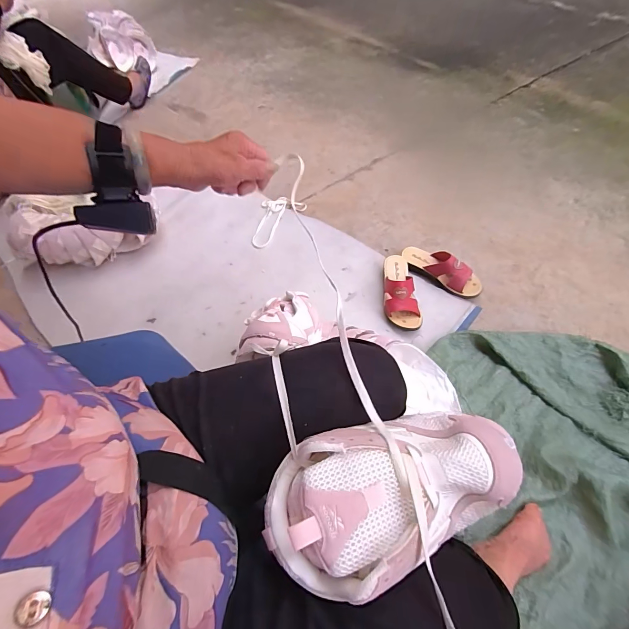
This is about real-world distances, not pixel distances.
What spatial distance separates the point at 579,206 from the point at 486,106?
0.680 metres

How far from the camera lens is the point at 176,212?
1.154 meters

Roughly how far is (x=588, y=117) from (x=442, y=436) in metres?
1.627

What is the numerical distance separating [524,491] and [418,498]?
524 mm

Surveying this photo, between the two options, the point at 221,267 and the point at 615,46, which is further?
the point at 615,46

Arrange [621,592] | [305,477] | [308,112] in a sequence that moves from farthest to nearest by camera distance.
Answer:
1. [308,112]
2. [621,592]
3. [305,477]

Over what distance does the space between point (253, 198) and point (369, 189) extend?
407mm

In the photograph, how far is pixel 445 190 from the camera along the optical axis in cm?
111.7

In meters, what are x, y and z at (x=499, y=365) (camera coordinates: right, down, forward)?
(0.432, 0.118, 0.785)

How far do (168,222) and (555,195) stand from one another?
1270 mm

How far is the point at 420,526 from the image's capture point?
0.258 meters

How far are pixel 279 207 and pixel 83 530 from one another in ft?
3.591

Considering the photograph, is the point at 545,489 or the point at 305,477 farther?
the point at 545,489

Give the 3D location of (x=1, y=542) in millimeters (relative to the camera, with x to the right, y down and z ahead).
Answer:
(-139, 102, 150)

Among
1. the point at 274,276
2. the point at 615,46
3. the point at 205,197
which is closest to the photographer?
the point at 274,276

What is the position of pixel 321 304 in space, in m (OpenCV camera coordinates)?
(0.021, -0.028, 0.951)

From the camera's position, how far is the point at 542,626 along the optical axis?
0.531m

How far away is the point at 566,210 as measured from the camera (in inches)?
41.32

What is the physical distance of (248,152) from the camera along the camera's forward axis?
39.4 centimetres

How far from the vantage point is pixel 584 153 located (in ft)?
3.893

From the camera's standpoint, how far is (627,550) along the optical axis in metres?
0.589

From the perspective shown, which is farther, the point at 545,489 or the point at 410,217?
the point at 410,217

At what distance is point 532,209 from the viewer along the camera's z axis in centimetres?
103.6
